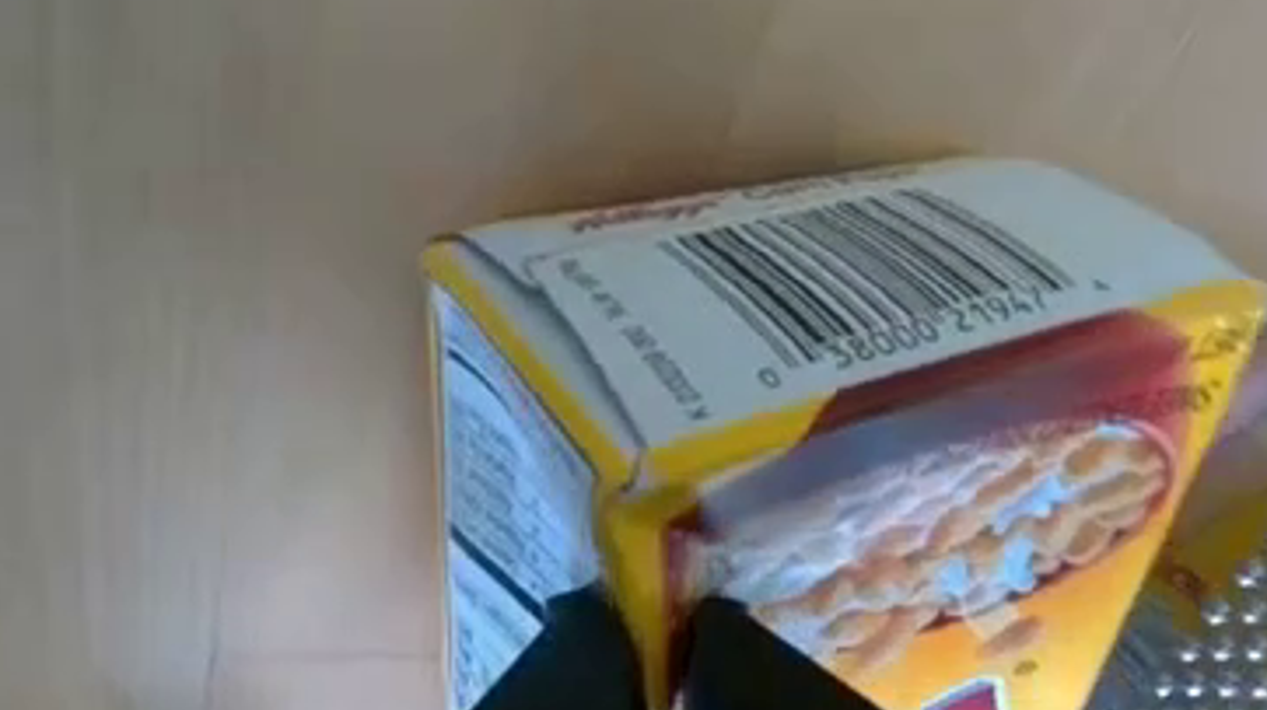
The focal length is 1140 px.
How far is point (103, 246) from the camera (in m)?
0.118
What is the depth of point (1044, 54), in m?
0.133
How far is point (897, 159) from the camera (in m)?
0.136
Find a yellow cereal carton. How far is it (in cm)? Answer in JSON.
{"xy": [831, 396], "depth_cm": 9.5}
